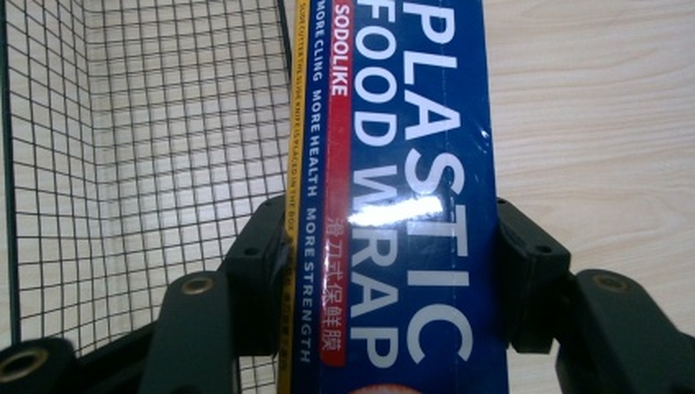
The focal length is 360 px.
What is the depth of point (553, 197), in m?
0.272
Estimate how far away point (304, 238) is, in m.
0.082
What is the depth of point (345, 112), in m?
0.087
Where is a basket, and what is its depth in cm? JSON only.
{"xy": [146, 81], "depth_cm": 26.4}
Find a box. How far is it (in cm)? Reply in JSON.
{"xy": [392, 322], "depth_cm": 7.7}
